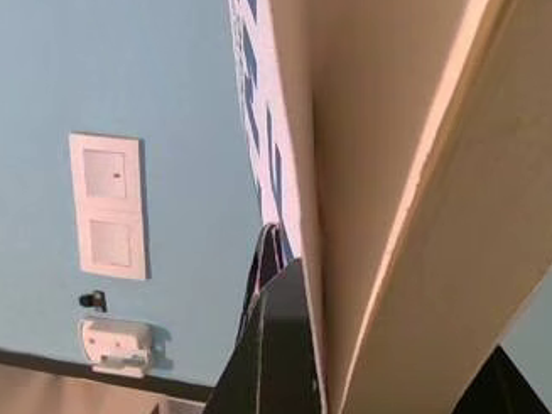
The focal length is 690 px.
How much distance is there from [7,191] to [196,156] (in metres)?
0.270

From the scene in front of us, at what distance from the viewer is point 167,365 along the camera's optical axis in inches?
34.41

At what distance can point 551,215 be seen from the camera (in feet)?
0.187

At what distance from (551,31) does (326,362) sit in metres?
0.037

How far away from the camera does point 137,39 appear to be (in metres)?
0.721

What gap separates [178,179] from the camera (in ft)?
2.512

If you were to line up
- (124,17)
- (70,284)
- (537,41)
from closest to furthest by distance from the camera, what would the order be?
(537,41) → (124,17) → (70,284)

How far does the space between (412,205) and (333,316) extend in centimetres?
1.7

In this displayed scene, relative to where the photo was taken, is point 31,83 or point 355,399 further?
point 31,83

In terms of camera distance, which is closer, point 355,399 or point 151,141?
point 355,399

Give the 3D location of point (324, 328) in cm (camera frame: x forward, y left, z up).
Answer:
(6.9, -0.5, -1.2)

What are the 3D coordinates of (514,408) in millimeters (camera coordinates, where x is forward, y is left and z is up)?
(71, -25, -21)

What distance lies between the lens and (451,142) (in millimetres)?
54

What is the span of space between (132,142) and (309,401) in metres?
0.726

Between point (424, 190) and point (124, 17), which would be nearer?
point (424, 190)

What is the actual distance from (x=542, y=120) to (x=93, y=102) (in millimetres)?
754

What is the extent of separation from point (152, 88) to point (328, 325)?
695 millimetres

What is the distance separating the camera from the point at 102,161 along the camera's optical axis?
79.1cm

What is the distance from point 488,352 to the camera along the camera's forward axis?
6.2 cm

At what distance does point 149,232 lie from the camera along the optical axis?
805mm

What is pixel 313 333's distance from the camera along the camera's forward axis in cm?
7.1

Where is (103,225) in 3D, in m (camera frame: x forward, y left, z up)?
(0.824, 0.203, -0.022)

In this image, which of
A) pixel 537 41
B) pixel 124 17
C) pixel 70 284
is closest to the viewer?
pixel 537 41
